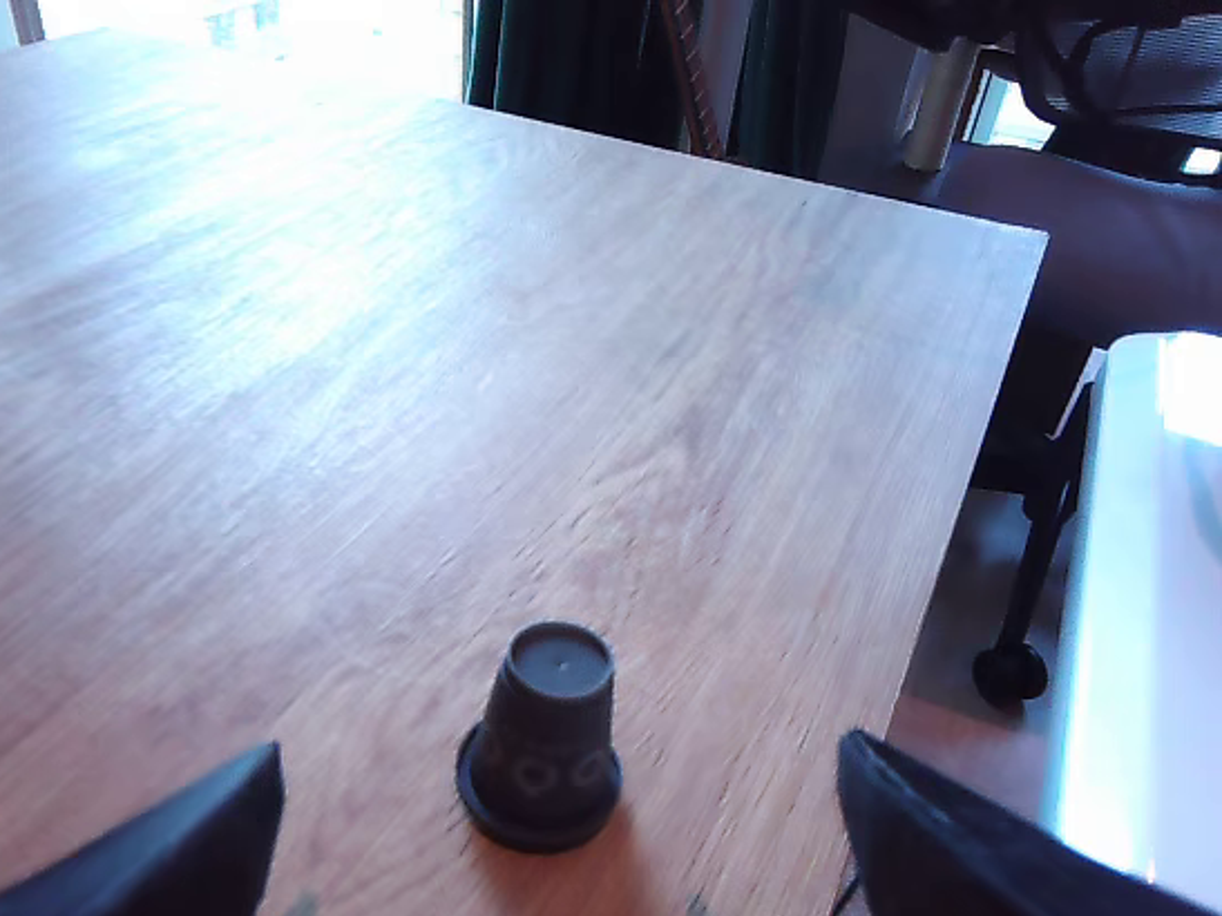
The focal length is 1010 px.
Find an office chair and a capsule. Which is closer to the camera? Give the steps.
Office chair: pixel (1089, 202), depth: about 107.0 cm
Capsule: pixel (543, 733), depth: about 19.9 cm
Comparison: 19.9 < 107.0
Closer: capsule
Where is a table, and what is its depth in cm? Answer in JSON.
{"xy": [130, 338], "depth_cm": 37.1}
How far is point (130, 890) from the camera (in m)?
0.09
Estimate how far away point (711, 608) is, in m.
0.28
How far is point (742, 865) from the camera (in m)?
0.21
